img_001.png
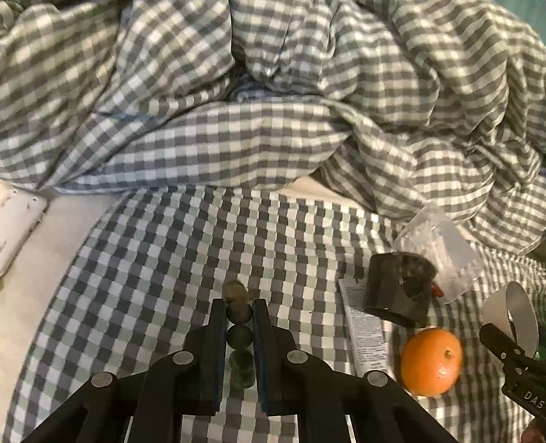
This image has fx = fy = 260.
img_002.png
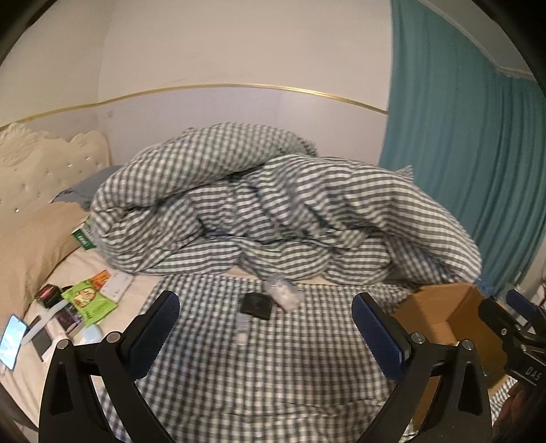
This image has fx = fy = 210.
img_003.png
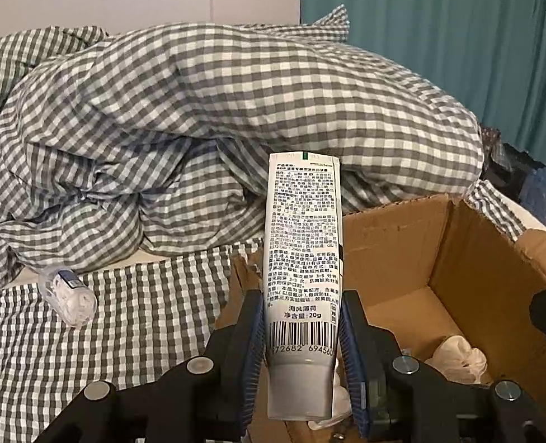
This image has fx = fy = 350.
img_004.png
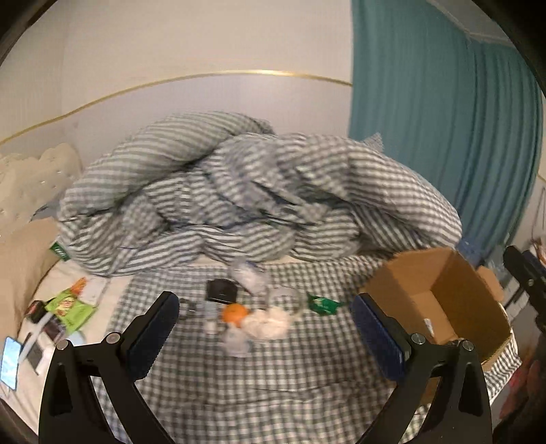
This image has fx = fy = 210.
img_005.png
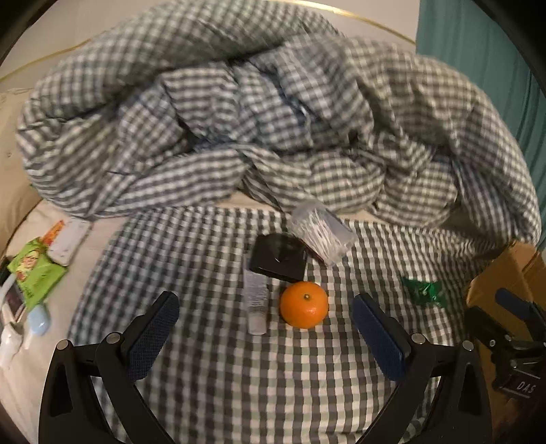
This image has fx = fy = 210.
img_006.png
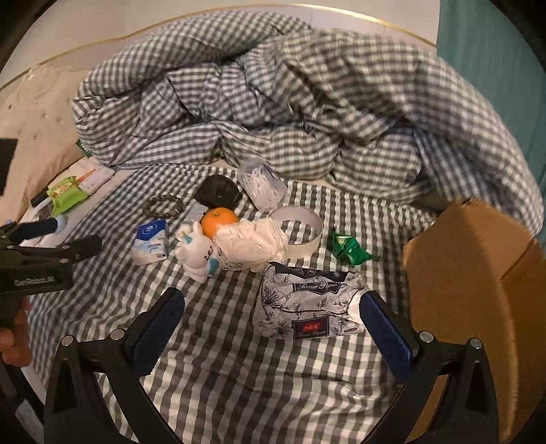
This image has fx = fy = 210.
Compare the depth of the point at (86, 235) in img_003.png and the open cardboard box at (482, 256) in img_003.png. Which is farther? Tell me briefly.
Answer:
The farther one is the point at (86, 235) in img_003.png.
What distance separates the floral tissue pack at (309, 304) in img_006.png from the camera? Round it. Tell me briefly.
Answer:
0.20 m or so.
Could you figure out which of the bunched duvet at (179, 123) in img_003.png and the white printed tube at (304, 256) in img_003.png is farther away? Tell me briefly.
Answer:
That would be the bunched duvet.
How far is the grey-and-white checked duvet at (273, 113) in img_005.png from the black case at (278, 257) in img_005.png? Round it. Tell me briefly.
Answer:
They're about 0.21 m apart.
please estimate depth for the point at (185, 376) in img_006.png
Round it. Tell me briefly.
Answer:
Close to 0.16 m.
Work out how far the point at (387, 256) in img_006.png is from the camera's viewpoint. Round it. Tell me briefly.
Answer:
Depth: 0.30 m.
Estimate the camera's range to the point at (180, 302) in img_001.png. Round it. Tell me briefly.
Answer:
0.18 m from the camera.
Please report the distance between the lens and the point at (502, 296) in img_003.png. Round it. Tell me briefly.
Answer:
About 0.29 m.
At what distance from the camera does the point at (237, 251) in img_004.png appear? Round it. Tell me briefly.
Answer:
Roughly 0.53 m.
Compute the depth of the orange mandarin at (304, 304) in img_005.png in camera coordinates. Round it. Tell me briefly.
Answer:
The camera is 0.21 m from the orange mandarin at (304, 304) in img_005.png.
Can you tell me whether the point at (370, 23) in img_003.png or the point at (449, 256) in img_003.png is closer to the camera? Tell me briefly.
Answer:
The point at (449, 256) in img_003.png.
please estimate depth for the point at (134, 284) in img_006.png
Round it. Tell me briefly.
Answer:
Depth: 0.24 m.
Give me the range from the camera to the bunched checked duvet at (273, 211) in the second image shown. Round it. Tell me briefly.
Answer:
Depth: 0.49 m.
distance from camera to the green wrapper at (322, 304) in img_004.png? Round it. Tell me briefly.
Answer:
Its depth is about 0.42 m.
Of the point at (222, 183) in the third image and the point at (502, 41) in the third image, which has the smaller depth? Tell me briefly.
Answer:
The point at (222, 183) in the third image is in front.
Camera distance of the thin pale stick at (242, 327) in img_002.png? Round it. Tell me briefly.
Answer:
It's roughly 0.42 m from the lens.
